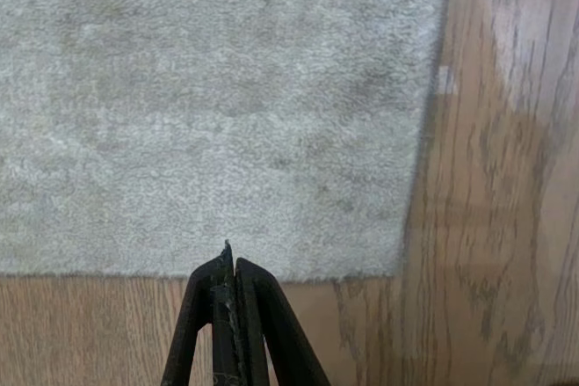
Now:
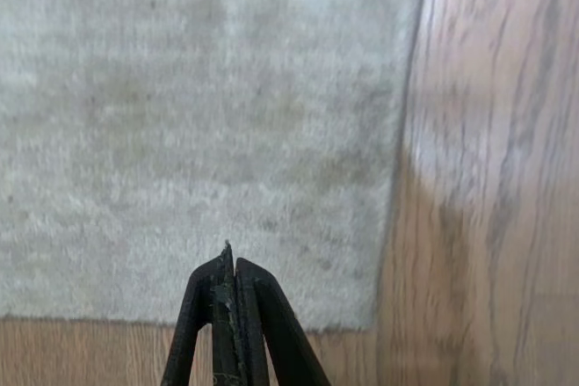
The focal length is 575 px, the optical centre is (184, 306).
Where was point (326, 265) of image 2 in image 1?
[347, 206]
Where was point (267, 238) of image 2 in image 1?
[280, 178]
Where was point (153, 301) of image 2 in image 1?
[152, 252]
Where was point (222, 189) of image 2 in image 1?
[226, 122]
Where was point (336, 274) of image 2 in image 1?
[358, 217]
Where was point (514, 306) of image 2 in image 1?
[559, 243]
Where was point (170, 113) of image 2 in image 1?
[162, 31]
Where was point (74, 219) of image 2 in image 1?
[57, 163]
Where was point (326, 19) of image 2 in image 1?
out of view
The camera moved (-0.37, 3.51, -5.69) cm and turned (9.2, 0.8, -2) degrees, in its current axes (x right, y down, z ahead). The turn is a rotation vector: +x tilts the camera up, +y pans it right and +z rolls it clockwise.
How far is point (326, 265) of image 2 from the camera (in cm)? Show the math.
In image 1: (347, 206)
Lens distortion: small
With the camera's turn undone = (347, 206) rotated by (-9.2, -0.8, 2) degrees = (338, 305)
Disparity in y = 305 - 265 = 40 px
Pixels from centre = 305 - 306 = -1 px
Depth = (focal length · move down - pixels from centre · move ahead) / disparity = (575 · 3.51 - (-1) · (-5.69)) / 40 = (2018.25 - 5.69) / 40 = 2012.56 / 40 = 50.3 cm
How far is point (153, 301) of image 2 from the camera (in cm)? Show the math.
In image 1: (152, 252)
Lens distortion: small
With the camera's turn undone = (152, 252) rotated by (-9.2, -0.8, 2) degrees = (144, 343)
Disparity in y = 343 - 301 = 42 px
Pixels from centre = 343 - 306 = 37 px
Depth = (focal length · move down - pixels from centre · move ahead) / disparity = (575 · 3.51 - 37 · (-5.69)) / 42 = (2018.25 - (-210.53)) / 42 = 2228.78 / 42 = 53.1 cm
